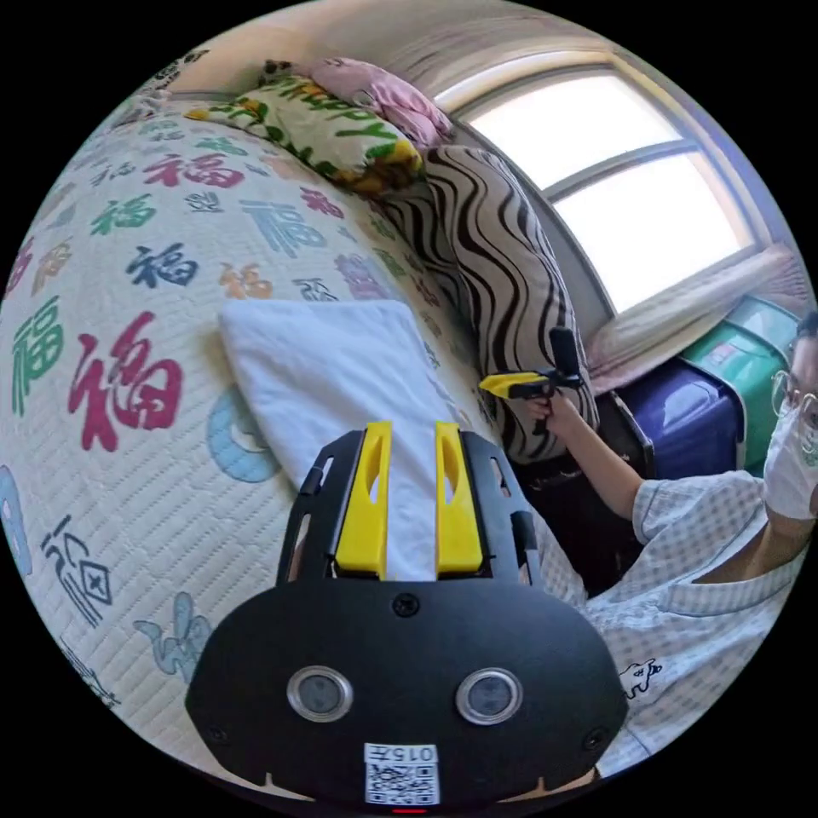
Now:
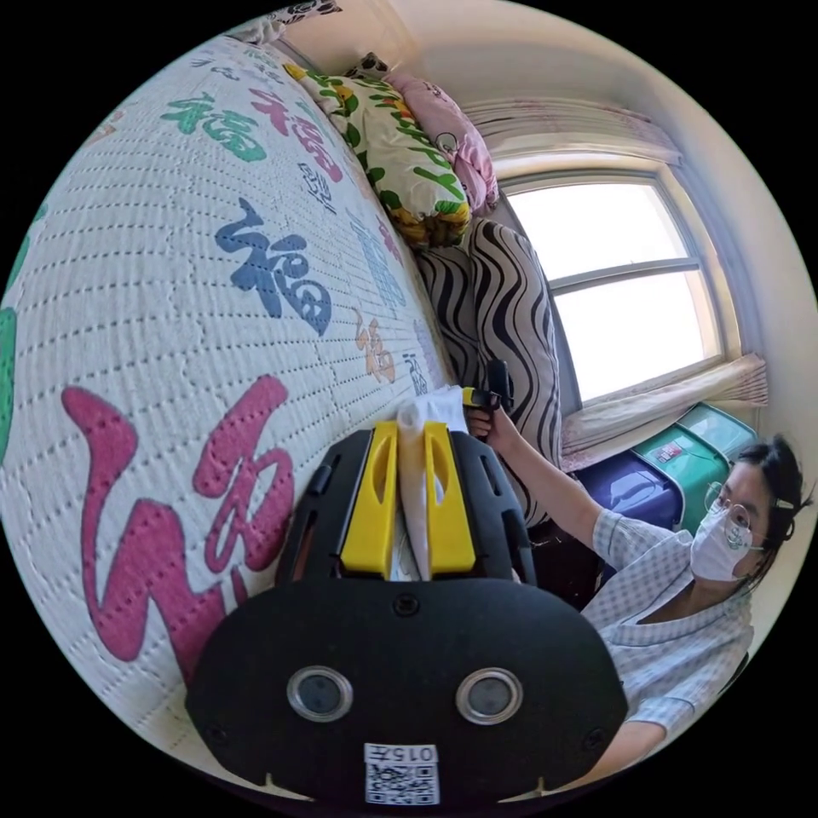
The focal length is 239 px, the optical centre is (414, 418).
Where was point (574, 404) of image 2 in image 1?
[604, 312]
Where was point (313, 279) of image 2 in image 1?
[185, 261]
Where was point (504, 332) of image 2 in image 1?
[472, 243]
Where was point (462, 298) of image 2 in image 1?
[435, 228]
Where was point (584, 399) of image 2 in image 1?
[618, 308]
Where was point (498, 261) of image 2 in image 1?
[450, 178]
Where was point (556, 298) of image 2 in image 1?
[557, 206]
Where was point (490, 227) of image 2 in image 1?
[434, 151]
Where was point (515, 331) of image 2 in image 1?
[483, 238]
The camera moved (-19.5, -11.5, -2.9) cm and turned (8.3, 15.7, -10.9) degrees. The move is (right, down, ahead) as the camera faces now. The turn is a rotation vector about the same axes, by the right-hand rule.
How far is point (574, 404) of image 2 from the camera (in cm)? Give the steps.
Same point in image 1: (604, 312)
Lens distortion: too large to triangulate
Depth by eye ≈ 114.1 cm
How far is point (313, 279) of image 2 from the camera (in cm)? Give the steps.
Same point in image 1: (185, 261)
Lens distortion: too large to triangulate
Depth by eye ≈ 14.4 cm
